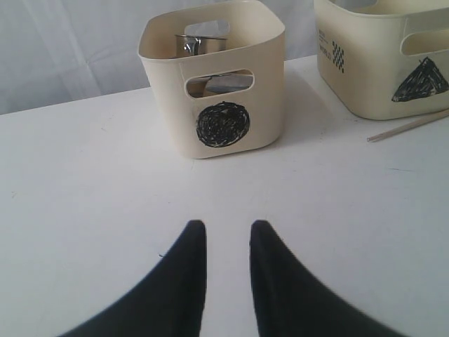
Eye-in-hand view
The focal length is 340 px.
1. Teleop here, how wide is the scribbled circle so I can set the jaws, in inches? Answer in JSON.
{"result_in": 2.7}
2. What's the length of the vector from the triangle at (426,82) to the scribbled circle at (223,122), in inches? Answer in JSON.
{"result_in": 10.4}
